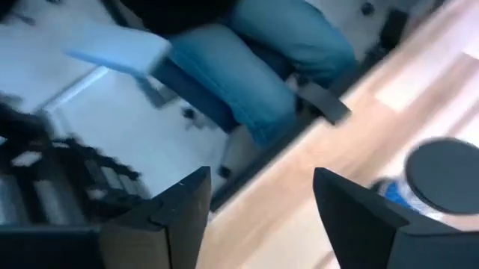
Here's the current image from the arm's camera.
| claw tip to the black lid distance | 11 centimetres |
